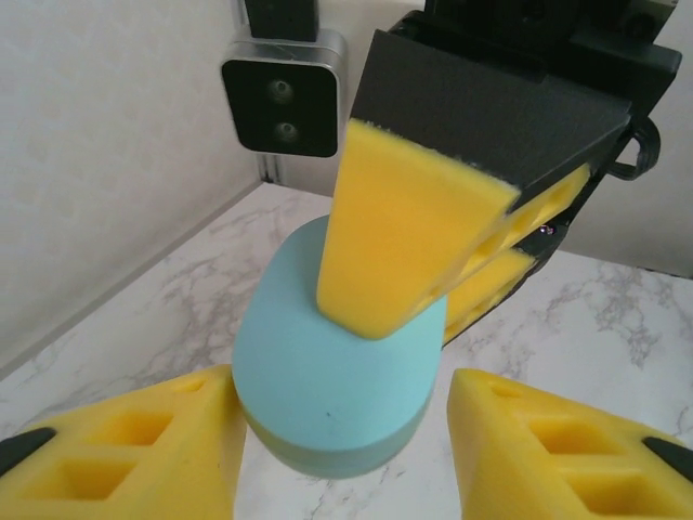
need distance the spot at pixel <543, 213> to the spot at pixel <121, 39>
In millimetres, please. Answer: It's about 580 millimetres.
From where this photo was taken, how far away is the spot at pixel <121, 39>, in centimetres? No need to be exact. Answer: Roughly 51 centimetres.
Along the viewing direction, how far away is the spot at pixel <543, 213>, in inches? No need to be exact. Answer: 4 inches, roughly.
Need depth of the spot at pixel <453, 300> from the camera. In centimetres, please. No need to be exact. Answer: Looks like 13 centimetres.
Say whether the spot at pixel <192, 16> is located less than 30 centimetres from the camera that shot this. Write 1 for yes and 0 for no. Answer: 0
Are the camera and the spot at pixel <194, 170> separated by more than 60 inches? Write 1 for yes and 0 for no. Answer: 0
